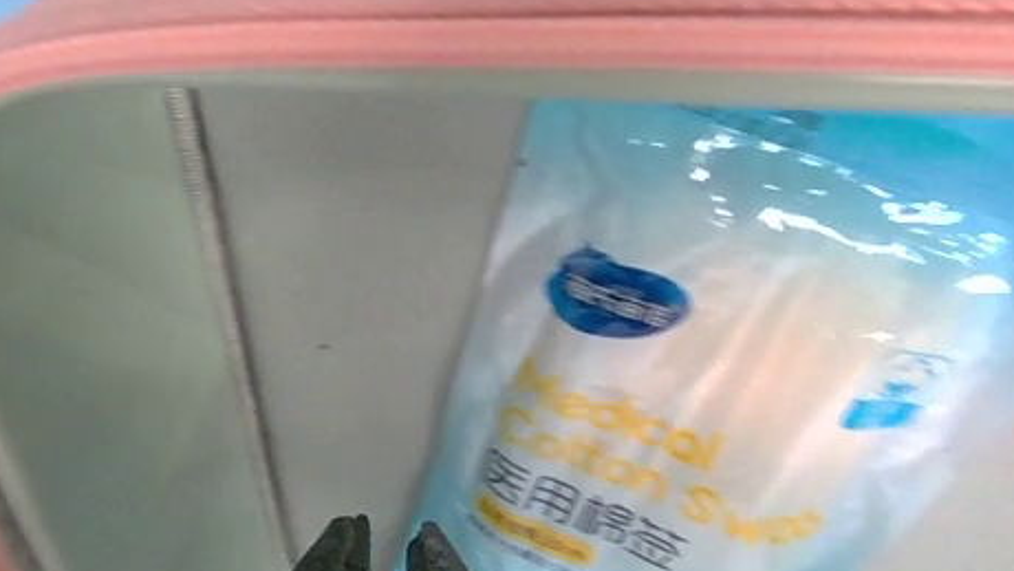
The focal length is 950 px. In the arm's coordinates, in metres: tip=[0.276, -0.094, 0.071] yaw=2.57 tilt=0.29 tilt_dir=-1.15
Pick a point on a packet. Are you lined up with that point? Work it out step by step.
Packet: at (801, 289)
Spot straight below the gripper: (455, 340)
Error right in the image ≈ 0.059 m
Error up in the image ≈ 0.026 m
Image right, in the arm's axes = (cos(yaw), sin(yaw)) = (cos(2.57), sin(2.57)) = (-0.841, 0.541)
Image up, in the arm's axes = (-sin(yaw), cos(yaw)) = (-0.541, -0.841)
Move = error right × image right + error up × image up = 0.059 × (-0.841, 0.541) + 0.026 × (-0.541, -0.841) = (-0.064, 0.010) m
Goal = tip + move = (0.276, -0.094) + (-0.064, 0.010) = (0.212, -0.084) m
Length of the move = √((-0.064)² + 0.010²) = 0.065 m
Lined up (within 0.02 m)? 0.065 ≥ 0.02, so no
